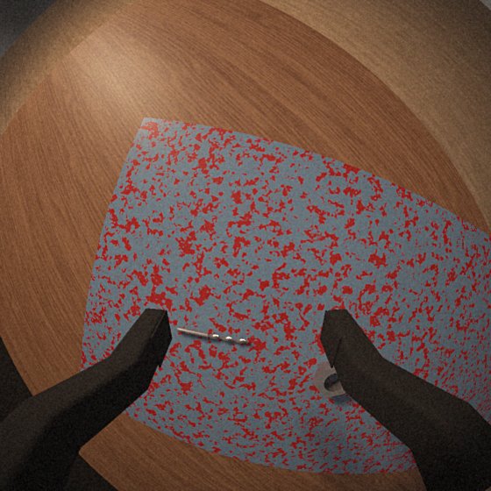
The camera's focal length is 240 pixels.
1. Across and up/down, how far is the drill bit at (210, 336) from where the TCP is pointing in mm? Number only. Count left and up as positive.
26, -55
2. How much space is there between your fingertips and the nut at (329, 387) in mm? Number only.
117
3. relative position of point (188, 110) wrt fingertips in gripper coords
In mm, please. Number only. Use signs: + is left and up and forward.
50, 116, 128
4. how far point (67, 188) from gripper fingers
In mm, please. Number only.
225
5. Give the two-axis move, ignoring depth, that centers the gripper on point (224, 202). In mm, please. Number only. Use signs: + is left and up.
16, 37
6. What's the approach distance from the fingertips to the drill bit at (210, 336) in mm? Number only.
61
7. Along the line the hand is pointing, how far ahead of the fingertips does point (224, 202) lie in mm? Number only.
96
